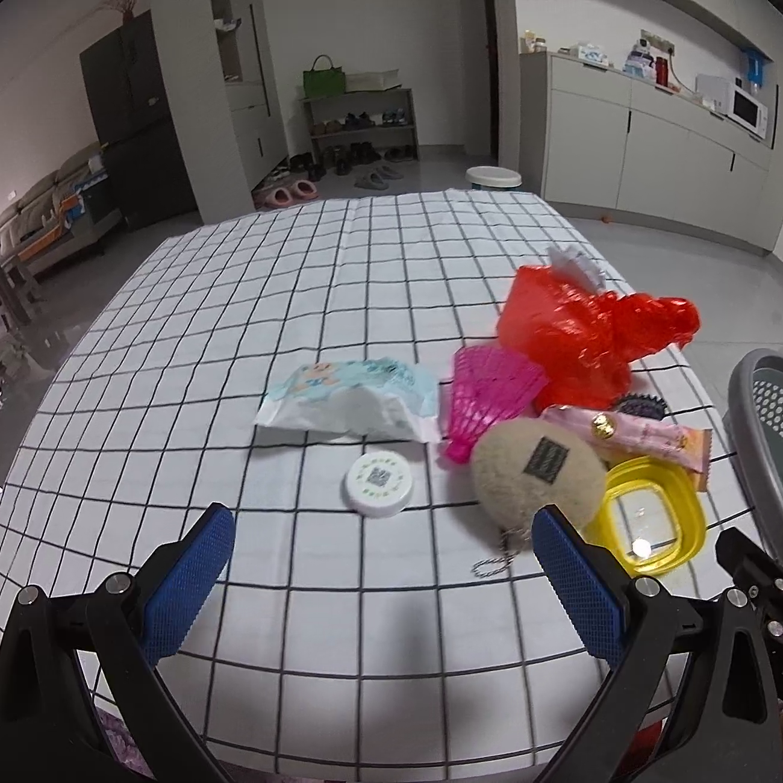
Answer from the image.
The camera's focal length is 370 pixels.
Q1. Held up as a printed transparency and seen from its printed side, which side of the pale wet-wipe pack would the pink shuttlecock be on, left or right?
A1. right

Q2. If this photo were printed on clear film and viewed from the front, would the pink shuttlecock be on the left or right of the pale wet-wipe pack?
A2. right

Q3. To get rid of the beige plush ball with a single half-width crop, which side should I cut away, left or right?
A3. right

